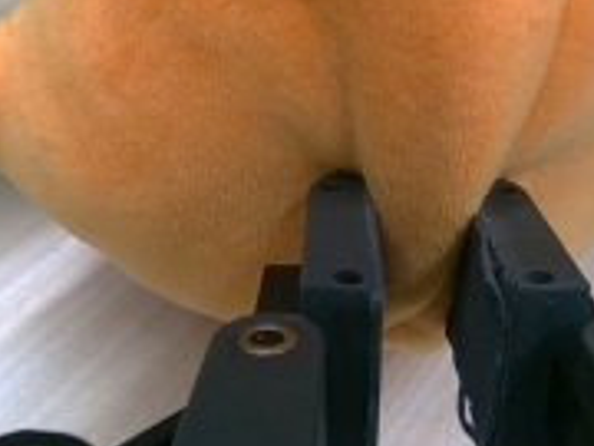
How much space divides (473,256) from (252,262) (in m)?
0.040

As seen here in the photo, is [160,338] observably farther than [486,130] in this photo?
Yes

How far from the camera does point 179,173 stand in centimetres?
10.6

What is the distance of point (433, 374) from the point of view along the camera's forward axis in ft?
0.548

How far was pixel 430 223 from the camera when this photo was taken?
3.77 inches

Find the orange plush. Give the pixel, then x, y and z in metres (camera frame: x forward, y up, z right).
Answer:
[361, 11], at (0.091, 0.027, 0.008)

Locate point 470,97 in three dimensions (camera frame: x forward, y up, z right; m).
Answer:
(0.086, 0.015, 0.021)

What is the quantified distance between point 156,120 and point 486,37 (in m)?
0.047

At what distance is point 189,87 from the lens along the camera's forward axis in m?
0.098

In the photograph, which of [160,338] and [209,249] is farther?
[160,338]

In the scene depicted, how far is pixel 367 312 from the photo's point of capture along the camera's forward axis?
7.8 cm

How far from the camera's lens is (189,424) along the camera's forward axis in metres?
0.061

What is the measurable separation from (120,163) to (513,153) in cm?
5.8

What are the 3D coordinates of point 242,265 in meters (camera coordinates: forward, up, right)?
(0.118, -0.007, -0.009)

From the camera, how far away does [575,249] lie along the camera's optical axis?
0.141m

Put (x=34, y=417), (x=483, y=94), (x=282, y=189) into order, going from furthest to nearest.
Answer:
(x=34, y=417)
(x=282, y=189)
(x=483, y=94)

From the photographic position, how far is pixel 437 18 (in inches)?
3.55
